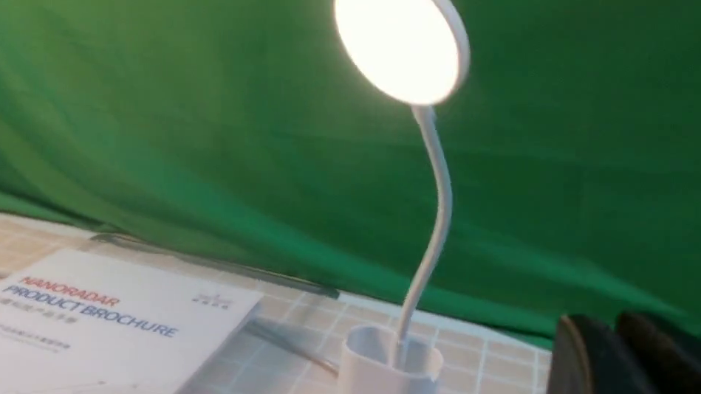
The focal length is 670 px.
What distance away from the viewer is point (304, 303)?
2.217 ft

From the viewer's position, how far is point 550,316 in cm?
65.8

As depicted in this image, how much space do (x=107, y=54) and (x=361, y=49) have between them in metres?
0.472

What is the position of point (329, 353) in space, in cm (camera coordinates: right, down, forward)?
(-1.9, 14.0, 59.8)

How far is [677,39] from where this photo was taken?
0.577 m

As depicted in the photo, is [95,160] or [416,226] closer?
[416,226]

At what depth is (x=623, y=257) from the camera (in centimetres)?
62.8

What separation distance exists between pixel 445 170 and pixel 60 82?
54.8 cm

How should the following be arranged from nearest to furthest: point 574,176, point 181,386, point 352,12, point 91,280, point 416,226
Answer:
point 352,12 < point 181,386 < point 91,280 < point 574,176 < point 416,226

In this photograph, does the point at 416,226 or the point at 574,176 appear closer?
the point at 574,176

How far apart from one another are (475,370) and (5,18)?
65.2cm

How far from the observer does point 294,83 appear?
68.4 cm

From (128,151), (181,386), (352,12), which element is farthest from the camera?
(128,151)

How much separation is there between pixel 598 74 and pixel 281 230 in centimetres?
35.2

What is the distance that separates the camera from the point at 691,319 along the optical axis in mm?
621

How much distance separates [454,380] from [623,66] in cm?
31.5

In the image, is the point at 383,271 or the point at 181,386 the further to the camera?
the point at 383,271

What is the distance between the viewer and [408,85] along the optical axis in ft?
1.210

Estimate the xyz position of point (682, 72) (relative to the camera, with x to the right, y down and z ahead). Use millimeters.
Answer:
(290, -109, 582)

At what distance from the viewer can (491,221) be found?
2.150ft

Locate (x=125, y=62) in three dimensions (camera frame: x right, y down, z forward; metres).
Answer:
(-0.247, -0.148, 0.742)

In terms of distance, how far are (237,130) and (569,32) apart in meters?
0.345

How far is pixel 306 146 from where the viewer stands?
27.34 inches
